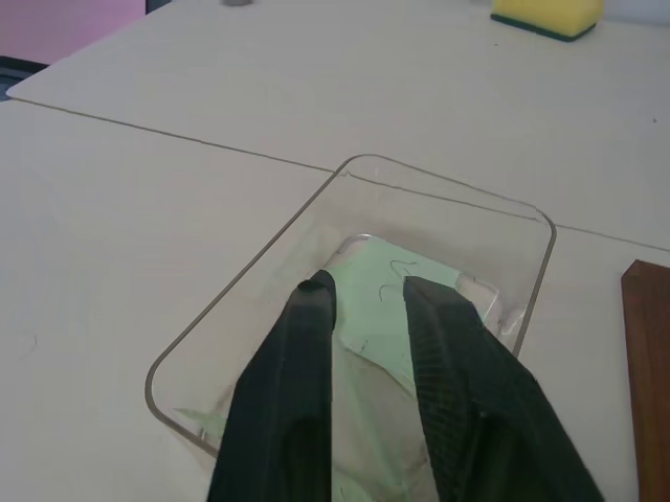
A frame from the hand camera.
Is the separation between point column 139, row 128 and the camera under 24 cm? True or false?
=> False.
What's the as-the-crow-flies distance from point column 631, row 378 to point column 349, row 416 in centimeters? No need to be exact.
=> About 12 cm apart.
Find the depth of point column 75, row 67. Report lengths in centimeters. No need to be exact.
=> The camera is 39 cm from point column 75, row 67.
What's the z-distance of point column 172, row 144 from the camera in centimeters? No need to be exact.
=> I'd estimate 30 cm.
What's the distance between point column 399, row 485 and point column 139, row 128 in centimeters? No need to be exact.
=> It's about 30 cm.
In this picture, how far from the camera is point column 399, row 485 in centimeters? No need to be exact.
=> Approximately 15 cm.
